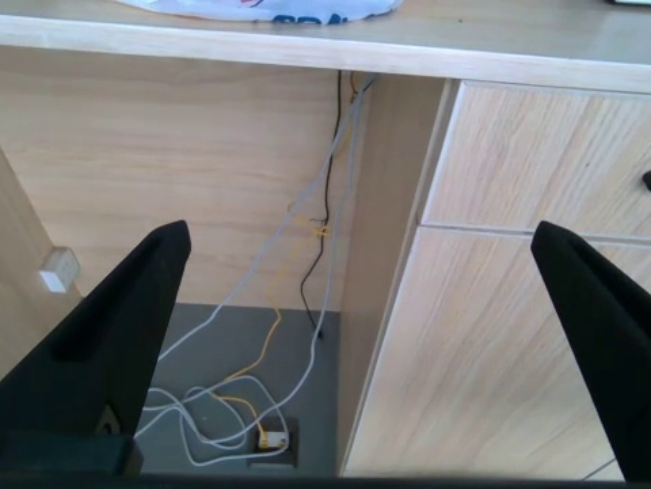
* **pixel (x=362, y=390) or pixel (x=349, y=251) nearer camera:** Pixel (x=362, y=390).
* **distant one of pixel (x=313, y=31), pixel (x=309, y=250):** Pixel (x=309, y=250).
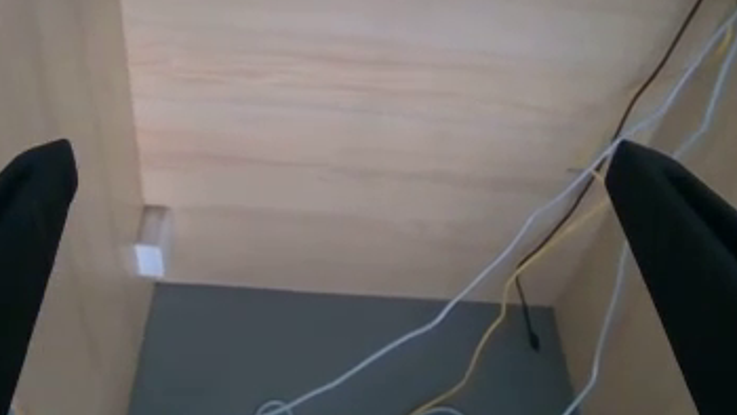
* **pixel (x=251, y=156) or pixel (x=504, y=340) nearer camera:** Pixel (x=251, y=156).
* **distant one of pixel (x=356, y=167), pixel (x=287, y=13):** Pixel (x=356, y=167).
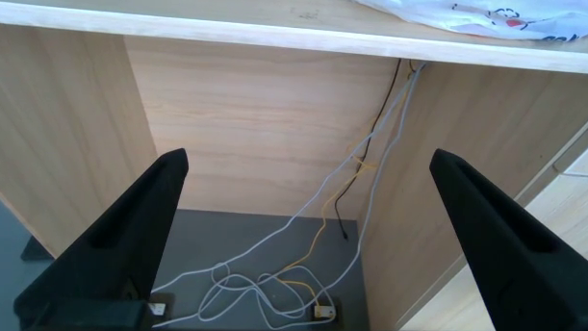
* **pixel (x=91, y=193) or pixel (x=528, y=186) nearer camera:** Pixel (x=528, y=186).
* **distant one of pixel (x=270, y=242), pixel (x=411, y=140):** Pixel (x=270, y=242).
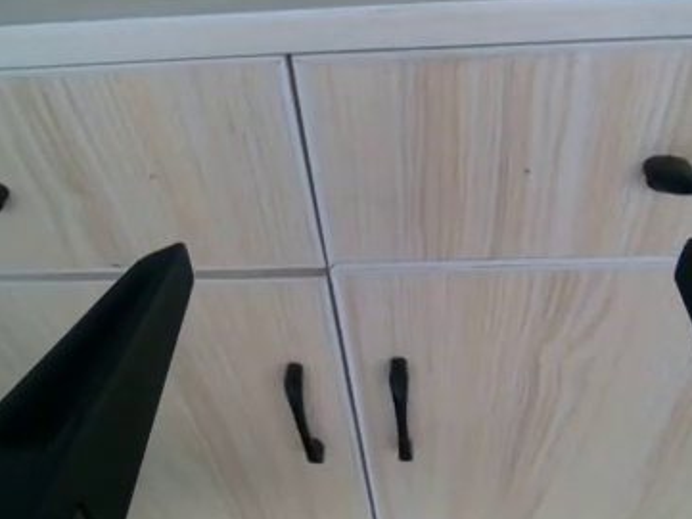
* **pixel (x=322, y=246) or pixel (x=392, y=113) nearer camera:** Pixel (x=392, y=113).
* **distant one of pixel (x=409, y=353), pixel (x=627, y=156):** Pixel (x=409, y=353).
